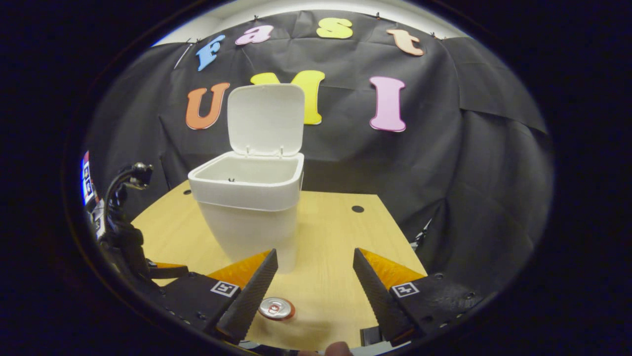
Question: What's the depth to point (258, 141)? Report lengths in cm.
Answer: About 35.4cm from the camera.

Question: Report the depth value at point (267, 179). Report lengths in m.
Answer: 0.393m from the camera.

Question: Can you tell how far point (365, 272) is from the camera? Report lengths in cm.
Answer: About 10.1cm from the camera.

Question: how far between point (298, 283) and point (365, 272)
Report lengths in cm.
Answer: About 30.0cm, straight-line.

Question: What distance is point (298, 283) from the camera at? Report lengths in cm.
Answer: It's roughly 31.2cm from the lens.

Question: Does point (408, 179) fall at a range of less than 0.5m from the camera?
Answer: No

